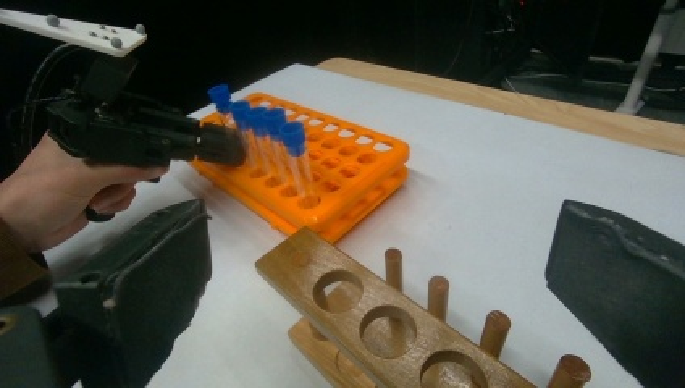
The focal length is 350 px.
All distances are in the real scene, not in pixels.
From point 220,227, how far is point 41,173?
0.139 meters

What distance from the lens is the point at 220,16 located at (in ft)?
3.734

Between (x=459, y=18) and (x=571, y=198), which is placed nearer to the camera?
(x=571, y=198)

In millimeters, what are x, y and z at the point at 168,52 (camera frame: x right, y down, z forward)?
(-506, -412, 1020)

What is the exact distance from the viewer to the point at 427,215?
306 mm

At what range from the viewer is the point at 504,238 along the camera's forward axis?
0.904 feet

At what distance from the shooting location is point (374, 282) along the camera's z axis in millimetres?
161

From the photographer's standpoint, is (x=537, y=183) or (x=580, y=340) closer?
(x=580, y=340)

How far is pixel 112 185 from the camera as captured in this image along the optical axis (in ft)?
0.946

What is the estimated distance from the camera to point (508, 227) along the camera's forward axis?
284 mm

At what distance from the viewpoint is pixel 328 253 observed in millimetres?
177

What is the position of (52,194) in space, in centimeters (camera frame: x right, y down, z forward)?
(-21.1, 0.1, 25.4)

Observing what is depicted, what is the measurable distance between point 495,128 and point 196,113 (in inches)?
16.93

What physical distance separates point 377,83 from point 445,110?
0.449 feet

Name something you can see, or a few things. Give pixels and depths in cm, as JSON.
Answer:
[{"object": "pegs", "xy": [391, 269], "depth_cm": 19.0}, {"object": "wooden tube stand", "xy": [388, 324], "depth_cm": 15.8}]

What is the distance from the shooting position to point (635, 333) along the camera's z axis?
6.5cm

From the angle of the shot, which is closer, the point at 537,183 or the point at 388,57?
the point at 537,183

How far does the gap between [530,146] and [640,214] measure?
0.378ft
